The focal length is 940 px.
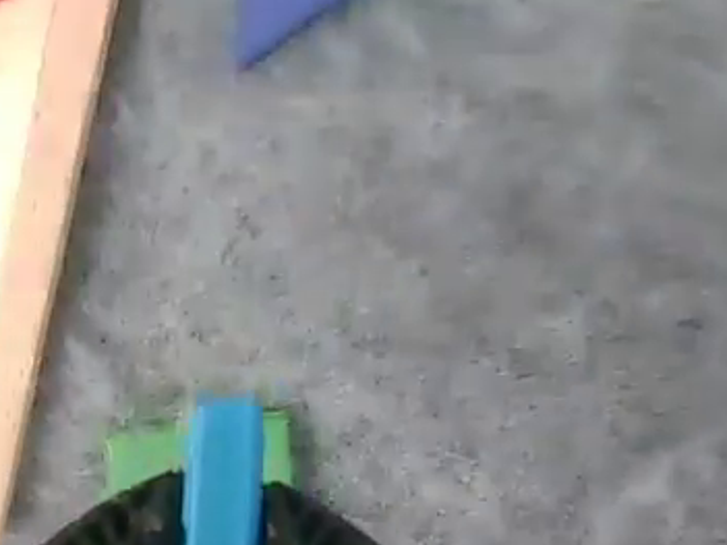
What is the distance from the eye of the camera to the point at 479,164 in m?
0.181

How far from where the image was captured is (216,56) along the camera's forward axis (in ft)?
0.564

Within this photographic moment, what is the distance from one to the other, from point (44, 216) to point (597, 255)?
0.342ft

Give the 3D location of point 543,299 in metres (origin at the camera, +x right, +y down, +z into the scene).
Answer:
(0.035, 0.005, 0.188)

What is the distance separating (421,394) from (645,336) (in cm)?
4.5

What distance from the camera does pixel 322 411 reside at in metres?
0.187

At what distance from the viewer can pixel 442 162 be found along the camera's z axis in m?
0.181

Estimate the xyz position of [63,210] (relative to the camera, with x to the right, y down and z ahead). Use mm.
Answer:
(-54, -11, 166)

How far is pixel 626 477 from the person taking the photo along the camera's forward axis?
0.197m

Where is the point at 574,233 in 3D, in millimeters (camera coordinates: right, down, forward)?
(40, -7, 186)

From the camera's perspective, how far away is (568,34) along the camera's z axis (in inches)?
7.11

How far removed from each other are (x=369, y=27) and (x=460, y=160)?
29 millimetres

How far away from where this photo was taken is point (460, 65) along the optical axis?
7.03 inches

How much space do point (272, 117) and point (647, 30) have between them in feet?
0.228

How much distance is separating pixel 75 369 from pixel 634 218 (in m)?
0.111

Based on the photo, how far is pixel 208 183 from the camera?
176 mm

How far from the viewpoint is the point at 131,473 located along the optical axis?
0.178 m

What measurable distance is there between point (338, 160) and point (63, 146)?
1.98 inches
